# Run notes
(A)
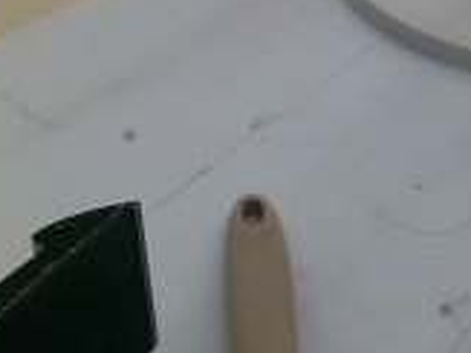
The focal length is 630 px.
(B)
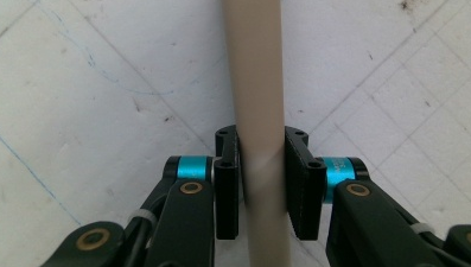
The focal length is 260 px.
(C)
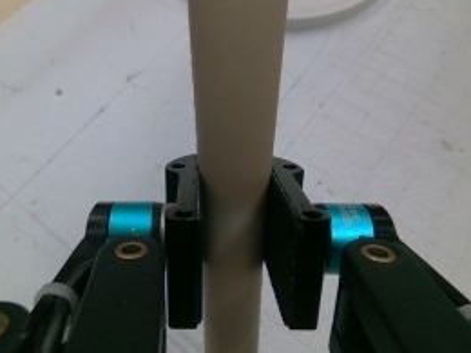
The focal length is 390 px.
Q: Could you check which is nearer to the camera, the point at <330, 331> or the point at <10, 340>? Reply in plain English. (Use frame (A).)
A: From the camera's viewpoint, the closer of the point at <330, 331> and the point at <10, 340> is the point at <10, 340>.
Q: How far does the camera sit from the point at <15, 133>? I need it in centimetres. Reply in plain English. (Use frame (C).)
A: The range from the camera to the point at <15, 133> is 27.1 centimetres.
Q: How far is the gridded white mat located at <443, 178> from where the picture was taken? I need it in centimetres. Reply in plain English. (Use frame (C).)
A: The range from the camera to the gridded white mat located at <443, 178> is 27.9 centimetres.
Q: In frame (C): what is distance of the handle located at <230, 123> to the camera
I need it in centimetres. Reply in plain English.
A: The picture puts the handle located at <230, 123> at a depth of 8.0 centimetres.
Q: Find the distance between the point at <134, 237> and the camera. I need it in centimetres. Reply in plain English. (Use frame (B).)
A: The picture puts the point at <134, 237> at a depth of 5.9 centimetres.
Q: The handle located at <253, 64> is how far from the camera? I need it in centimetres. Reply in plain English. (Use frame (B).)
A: The depth at the handle located at <253, 64> is 7.9 centimetres.
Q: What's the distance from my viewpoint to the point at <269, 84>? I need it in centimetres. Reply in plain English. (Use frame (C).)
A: Along the camera's viewing axis, the point at <269, 84> is 7.9 centimetres out.
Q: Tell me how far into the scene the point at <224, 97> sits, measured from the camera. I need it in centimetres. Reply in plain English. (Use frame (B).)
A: The camera is separated from the point at <224, 97> by 11.3 centimetres.
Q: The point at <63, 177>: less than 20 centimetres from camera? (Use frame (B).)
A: yes
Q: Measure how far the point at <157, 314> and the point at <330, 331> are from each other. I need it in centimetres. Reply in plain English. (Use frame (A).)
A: The segment joining the point at <157, 314> and the point at <330, 331> has a length of 6.3 centimetres.
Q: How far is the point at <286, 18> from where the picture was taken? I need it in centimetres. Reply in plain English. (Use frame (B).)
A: Measured from the camera, the point at <286, 18> is 11.3 centimetres away.
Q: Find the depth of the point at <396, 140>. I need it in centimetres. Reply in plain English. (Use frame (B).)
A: The point at <396, 140> is at a depth of 11.0 centimetres.
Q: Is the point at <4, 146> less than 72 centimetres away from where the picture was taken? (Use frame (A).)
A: yes
